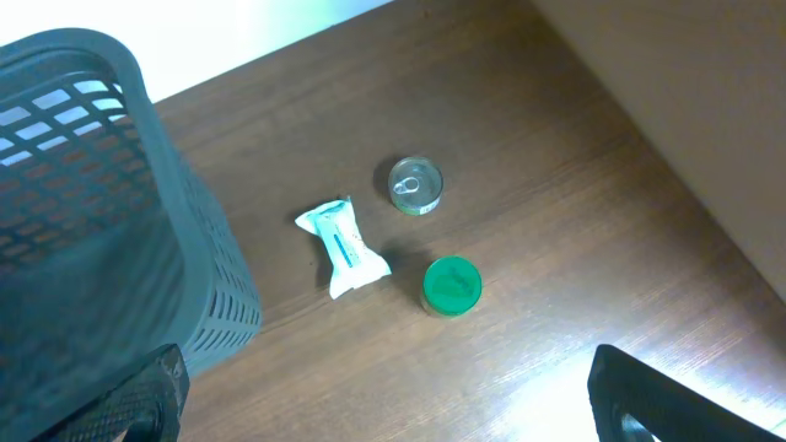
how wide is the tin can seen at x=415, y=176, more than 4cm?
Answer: yes
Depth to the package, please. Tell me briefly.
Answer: 52.4cm, roughly.
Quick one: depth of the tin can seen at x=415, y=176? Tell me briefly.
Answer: 54.8cm, roughly.
